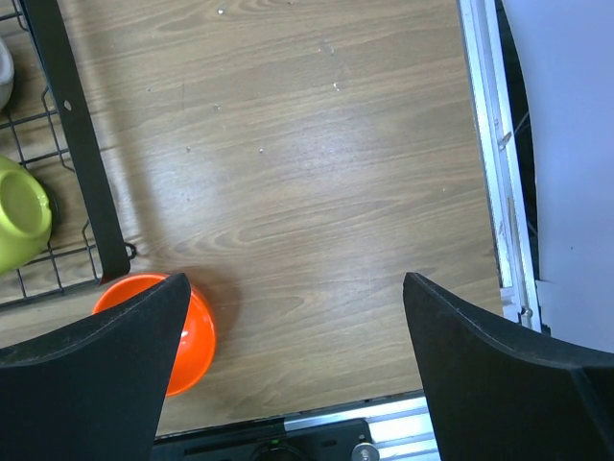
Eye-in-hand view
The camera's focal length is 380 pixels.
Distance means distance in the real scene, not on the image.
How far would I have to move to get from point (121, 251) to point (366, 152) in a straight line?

about 9.7 in

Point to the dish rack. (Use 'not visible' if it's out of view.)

(77, 144)

